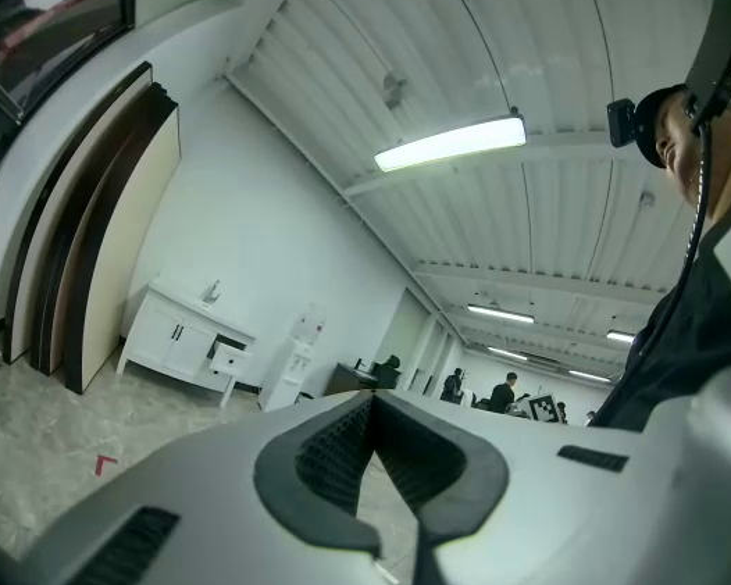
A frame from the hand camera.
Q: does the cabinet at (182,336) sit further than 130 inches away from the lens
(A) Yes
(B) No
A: (B)
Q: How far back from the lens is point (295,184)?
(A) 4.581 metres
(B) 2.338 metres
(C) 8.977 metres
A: (B)
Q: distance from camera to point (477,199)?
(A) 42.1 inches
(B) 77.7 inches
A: (B)
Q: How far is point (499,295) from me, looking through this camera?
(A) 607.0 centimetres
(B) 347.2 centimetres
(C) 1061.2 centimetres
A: (B)
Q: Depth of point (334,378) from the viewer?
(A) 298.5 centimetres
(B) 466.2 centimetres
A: (A)
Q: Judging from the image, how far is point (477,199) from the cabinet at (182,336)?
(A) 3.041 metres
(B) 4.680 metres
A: (A)
